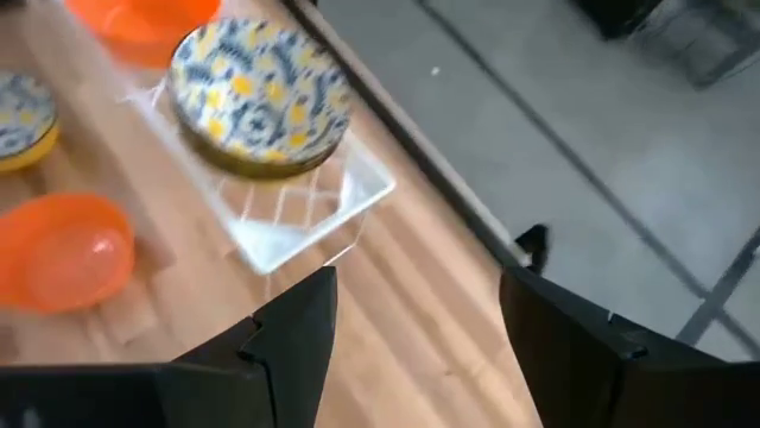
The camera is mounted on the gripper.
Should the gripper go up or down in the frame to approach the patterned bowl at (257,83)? up
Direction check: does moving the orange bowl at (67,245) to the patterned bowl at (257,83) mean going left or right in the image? right
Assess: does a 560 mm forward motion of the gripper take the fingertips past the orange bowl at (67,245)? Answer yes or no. yes
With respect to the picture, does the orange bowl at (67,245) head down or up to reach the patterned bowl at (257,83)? up
